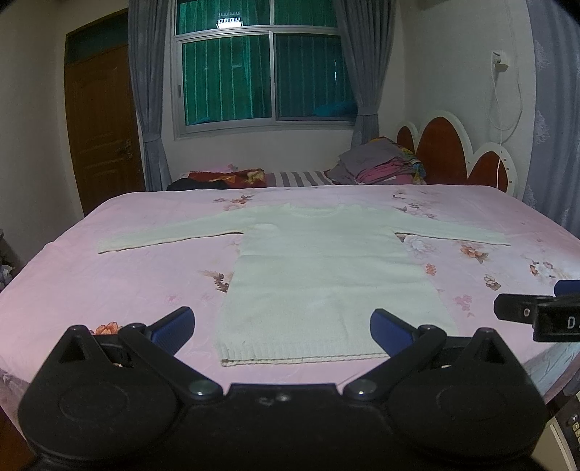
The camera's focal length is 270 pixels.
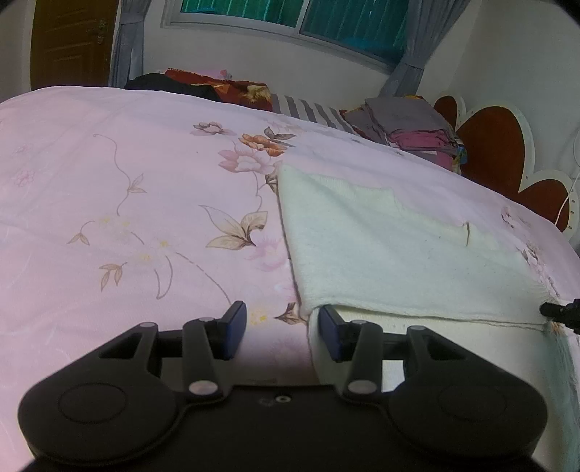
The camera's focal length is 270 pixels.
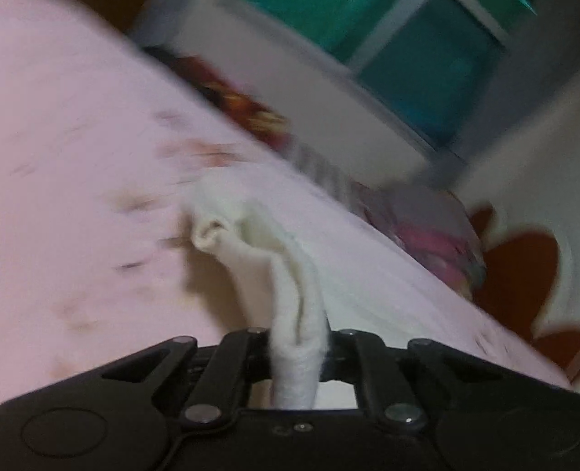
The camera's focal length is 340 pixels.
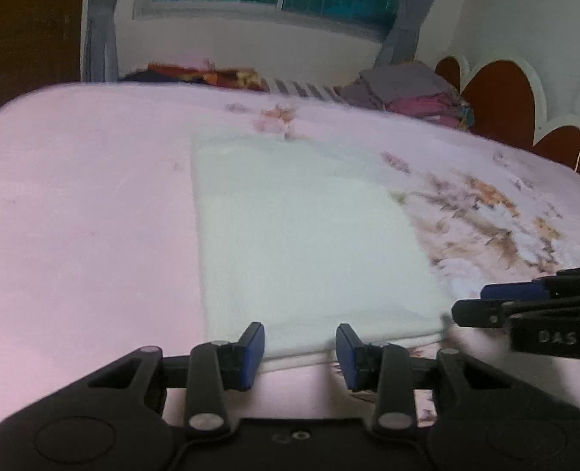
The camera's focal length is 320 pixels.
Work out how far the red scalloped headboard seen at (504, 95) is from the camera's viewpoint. About 1.30 m.
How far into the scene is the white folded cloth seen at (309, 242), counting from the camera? Close to 0.24 m.
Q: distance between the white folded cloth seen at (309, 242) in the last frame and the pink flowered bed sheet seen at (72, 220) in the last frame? Around 0.20 m.
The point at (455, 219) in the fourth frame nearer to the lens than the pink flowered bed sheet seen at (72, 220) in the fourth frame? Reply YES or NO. NO
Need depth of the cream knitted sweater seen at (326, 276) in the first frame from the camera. It's 0.47 m away.
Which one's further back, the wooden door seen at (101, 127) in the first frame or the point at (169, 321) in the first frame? The wooden door seen at (101, 127) in the first frame sits farther back.
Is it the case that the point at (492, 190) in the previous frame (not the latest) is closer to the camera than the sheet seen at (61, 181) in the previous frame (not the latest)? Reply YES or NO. NO
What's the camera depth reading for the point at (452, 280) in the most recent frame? About 0.26 m from the camera.
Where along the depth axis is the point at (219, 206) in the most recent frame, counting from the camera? About 0.26 m from the camera.
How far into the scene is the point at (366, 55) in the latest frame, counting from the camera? The depth is 1.80 m.
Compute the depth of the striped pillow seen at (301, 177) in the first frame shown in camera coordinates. I'd estimate 2.07 m.
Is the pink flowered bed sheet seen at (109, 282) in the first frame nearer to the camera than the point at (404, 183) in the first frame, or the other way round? The pink flowered bed sheet seen at (109, 282) in the first frame is closest.
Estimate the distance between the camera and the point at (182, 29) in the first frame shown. Approximately 1.64 m.
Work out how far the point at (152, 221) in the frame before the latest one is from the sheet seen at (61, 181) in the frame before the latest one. Approximately 0.08 m.
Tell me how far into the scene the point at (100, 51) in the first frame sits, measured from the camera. 1.50 m or so.
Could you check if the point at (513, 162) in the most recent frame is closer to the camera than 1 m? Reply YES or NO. YES
